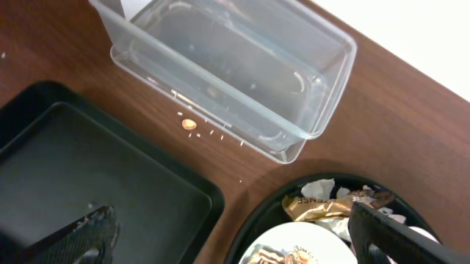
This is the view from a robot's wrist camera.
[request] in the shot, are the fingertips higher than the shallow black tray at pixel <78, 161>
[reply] no
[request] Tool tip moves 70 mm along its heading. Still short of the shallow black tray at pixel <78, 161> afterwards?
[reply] yes
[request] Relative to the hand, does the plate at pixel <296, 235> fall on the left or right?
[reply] right
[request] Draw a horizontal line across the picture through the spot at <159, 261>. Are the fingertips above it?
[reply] yes
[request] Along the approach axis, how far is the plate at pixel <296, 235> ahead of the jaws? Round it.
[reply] around 6 in
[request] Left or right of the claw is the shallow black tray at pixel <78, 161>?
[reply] left
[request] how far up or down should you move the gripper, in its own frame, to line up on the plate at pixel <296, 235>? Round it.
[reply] down: 7 in
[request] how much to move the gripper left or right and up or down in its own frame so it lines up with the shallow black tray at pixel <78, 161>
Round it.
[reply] left: 8 in, down: 4 in
